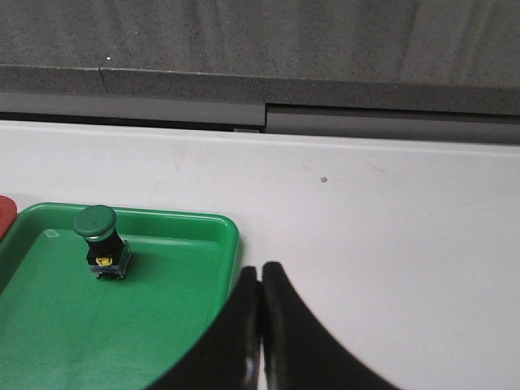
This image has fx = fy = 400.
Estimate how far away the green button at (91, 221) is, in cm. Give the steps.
Real size ≈ 3.7 cm
Opposite edges: (74, 221), (114, 221)
Size in pixels = 114 − 74 = 40 px
Distance from the camera = focal length × real size / size in pixels = 400 × 3.7 / 40 = 37.0 cm
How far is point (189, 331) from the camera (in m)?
0.378
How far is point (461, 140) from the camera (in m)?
0.587
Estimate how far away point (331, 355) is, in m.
0.070
